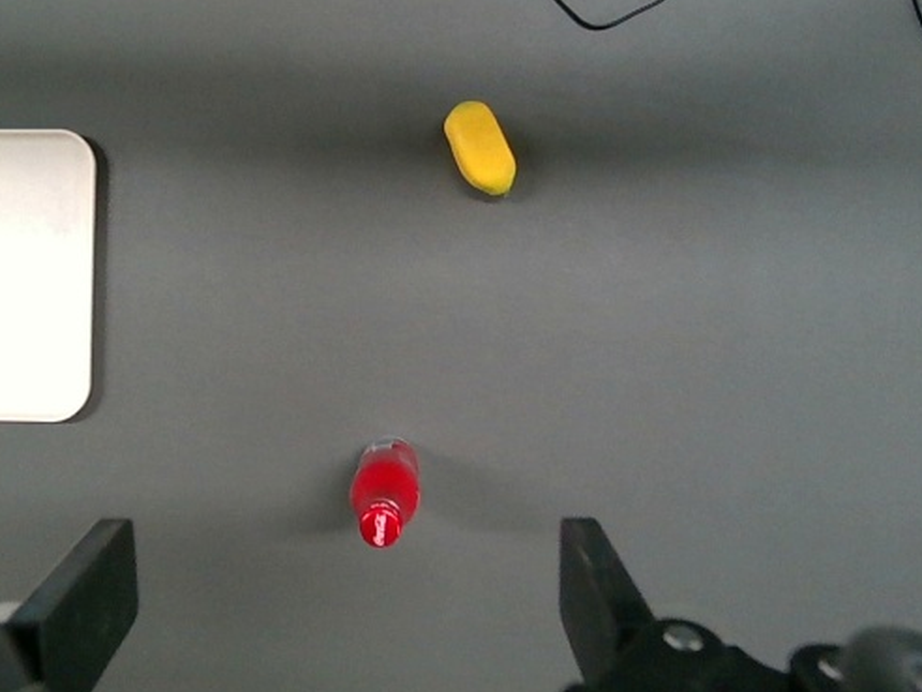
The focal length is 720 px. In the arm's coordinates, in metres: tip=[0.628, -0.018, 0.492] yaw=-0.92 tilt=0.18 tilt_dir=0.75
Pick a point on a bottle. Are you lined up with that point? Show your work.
Bottle: at (383, 484)
Where the gripper would land: (388, 368)
Error right in the picture ≈ -0.003 m
Error up in the picture ≈ -0.075 m
Picture right, in the arm's axes = (cos(yaw), sin(yaw)) = (cos(-0.92), sin(-0.92)) = (0.606, -0.796)
Picture up, in the arm's axes = (-sin(yaw), cos(yaw)) = (0.796, 0.606)
Move = error right × picture right + error up × picture up = -0.003 × (0.606, -0.796) + (-0.075) × (0.796, 0.606) = (-0.062, -0.043) m
Goal = tip + move = (0.628, -0.018) + (-0.062, -0.043) = (0.566, -0.061) m
Length of the move = √((-0.062)² + (-0.043)²) = 0.075 m
Lined up (within 0.02 m)? 0.075 ≥ 0.02, so no
